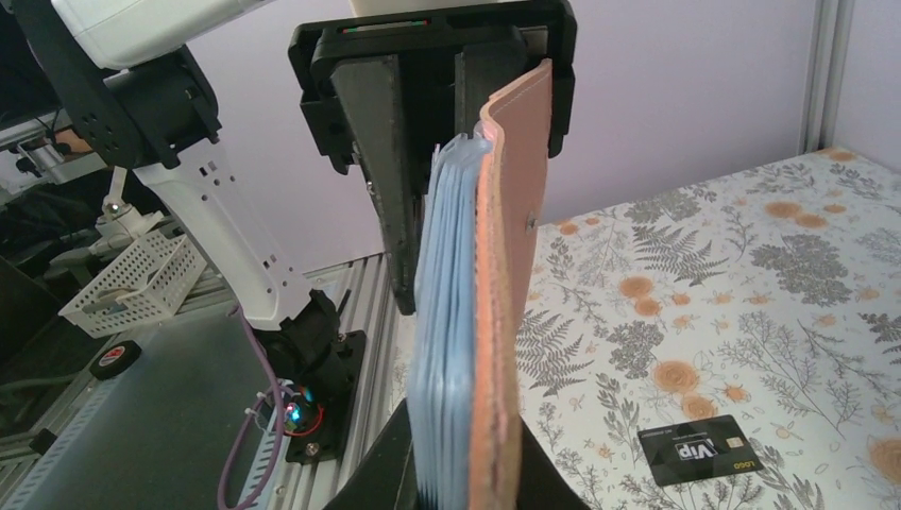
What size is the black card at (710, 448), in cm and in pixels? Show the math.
True span: about 8.5 cm
Endpoints: (648, 460), (747, 441)
Apparent span = sqrt((747 - 648)^2 + (460 - 441)^2) = 101 px
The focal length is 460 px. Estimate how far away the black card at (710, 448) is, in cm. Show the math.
Distance = focal length * true span / apparent span = 460 * 8.5 / 101 = 38.7 cm
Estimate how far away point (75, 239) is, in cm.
260.2
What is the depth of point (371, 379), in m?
0.59
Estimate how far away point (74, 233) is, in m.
2.72
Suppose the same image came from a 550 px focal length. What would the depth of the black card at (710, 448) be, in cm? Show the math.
Distance = focal length * true span / apparent span = 550 * 8.5 / 101 = 46.3 cm
